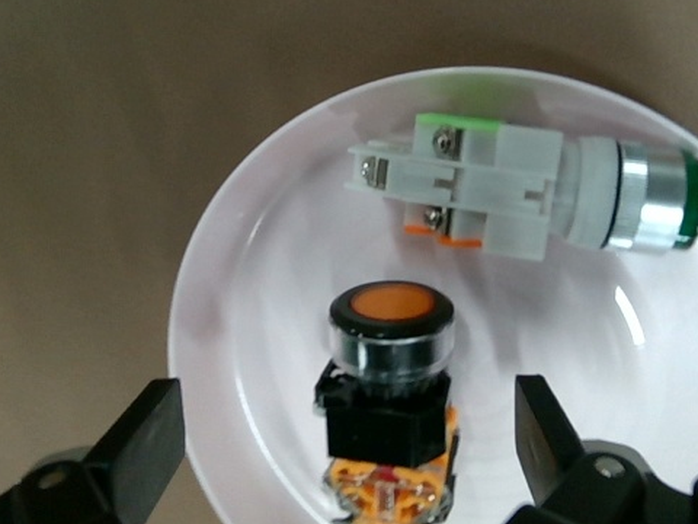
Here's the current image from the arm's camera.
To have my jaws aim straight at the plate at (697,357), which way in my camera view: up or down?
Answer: Up
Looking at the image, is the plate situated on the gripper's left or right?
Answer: Right
